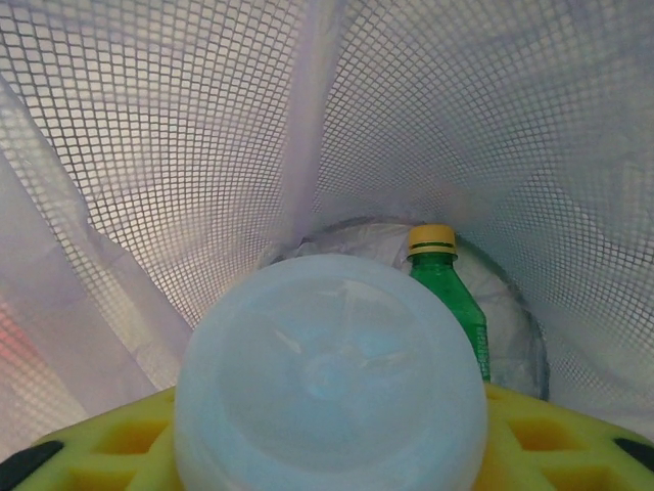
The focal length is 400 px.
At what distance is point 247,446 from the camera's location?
0.065 meters

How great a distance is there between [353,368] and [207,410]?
27mm

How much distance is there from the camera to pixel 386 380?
0.074 meters

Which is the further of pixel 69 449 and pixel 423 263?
pixel 423 263

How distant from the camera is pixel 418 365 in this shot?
0.074m

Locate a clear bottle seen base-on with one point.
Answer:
(327, 368)

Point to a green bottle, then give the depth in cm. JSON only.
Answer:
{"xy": [450, 292], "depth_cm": 24.4}

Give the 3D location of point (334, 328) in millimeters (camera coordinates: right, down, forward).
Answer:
(1, 16, 81)

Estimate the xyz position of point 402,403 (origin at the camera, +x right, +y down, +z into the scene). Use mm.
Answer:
(13, 27, 71)

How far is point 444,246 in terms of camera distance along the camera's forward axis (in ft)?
0.829

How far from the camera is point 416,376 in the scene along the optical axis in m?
0.073

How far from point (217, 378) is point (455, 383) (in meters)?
0.043

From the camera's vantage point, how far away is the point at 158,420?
0.231 feet

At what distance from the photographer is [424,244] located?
0.834ft

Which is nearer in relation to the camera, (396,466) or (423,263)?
(396,466)

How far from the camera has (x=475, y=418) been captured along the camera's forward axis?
6.7 cm

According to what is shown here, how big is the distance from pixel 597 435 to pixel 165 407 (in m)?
0.074

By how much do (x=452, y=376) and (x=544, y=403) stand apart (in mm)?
19
